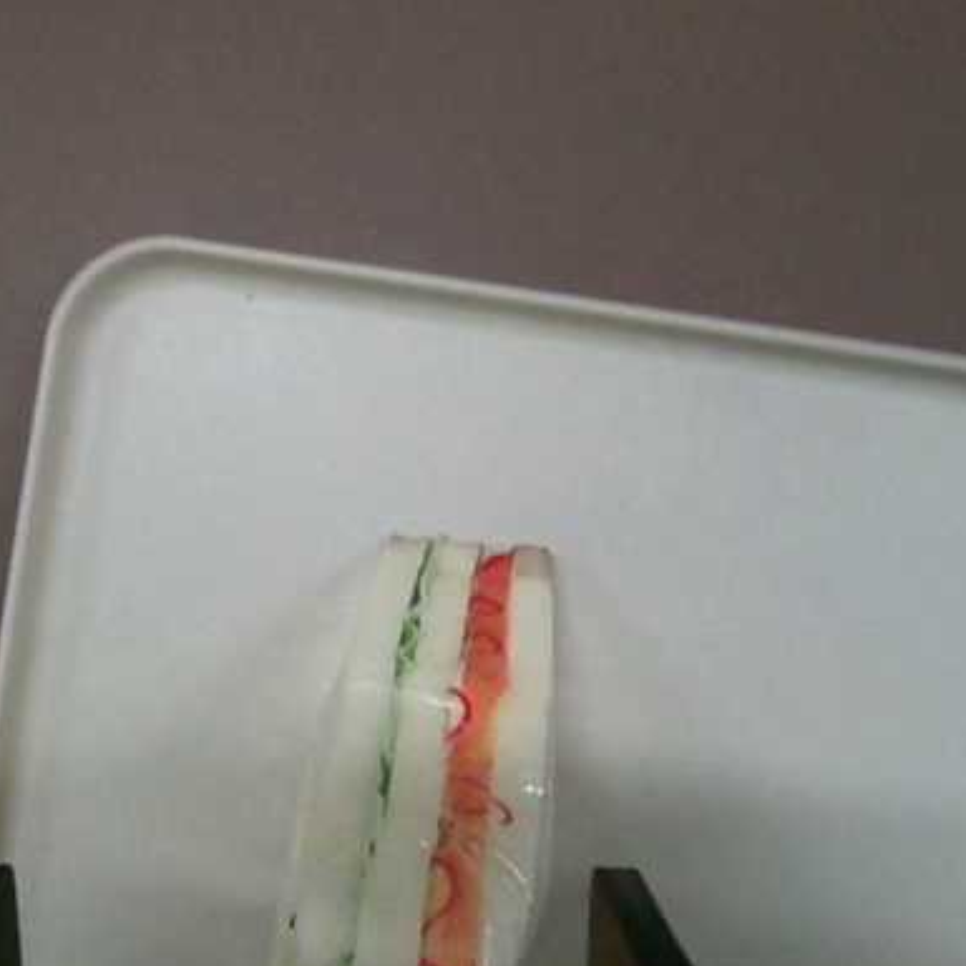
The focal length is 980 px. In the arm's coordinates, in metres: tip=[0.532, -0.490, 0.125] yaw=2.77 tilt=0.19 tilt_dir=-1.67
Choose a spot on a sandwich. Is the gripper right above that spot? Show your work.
Sandwich: at (423, 833)
Spot straight below the gripper: (336, 820)
Error right in the picture ~ 0.018 m
Error up in the picture ~ -0.003 m
Picture right, in the arm's axes = (cos(yaw), sin(yaw)) = (cos(2.77), sin(2.77)) = (-0.932, 0.363)
Picture up, in the arm's axes = (-sin(yaw), cos(yaw)) = (-0.363, -0.932)
Move = error right * picture right + error up * picture up = 0.018 * (-0.932, 0.363) + (-0.003) * (-0.363, -0.932) = (-0.016, 0.009) m
Goal = tip + move = (0.532, -0.490) + (-0.016, 0.009) = (0.516, -0.481) m
Distance to move = sqrt((-0.016)**2 + 0.009**2) = 0.018 m
Lined up (within 0.02 m)? 0.018 < 0.02, so yes
